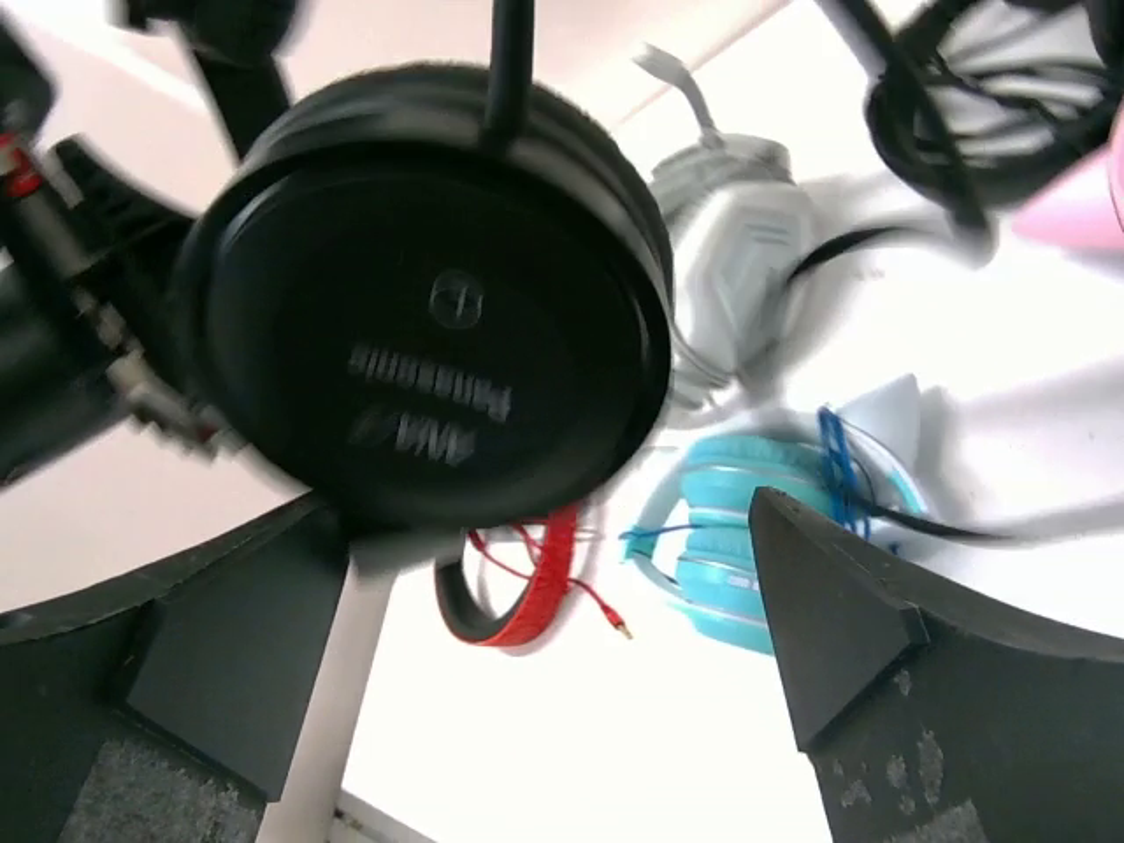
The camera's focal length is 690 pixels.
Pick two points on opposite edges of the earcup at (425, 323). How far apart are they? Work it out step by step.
Actual size ≈ 7.8 cm
Endpoints: (308, 485), (579, 113)
Size in the image = sqrt((579 - 308)^2 + (485 - 113)^2) = 460 px
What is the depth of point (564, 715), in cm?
47.4
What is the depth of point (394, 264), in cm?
9.7
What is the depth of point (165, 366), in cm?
20.0
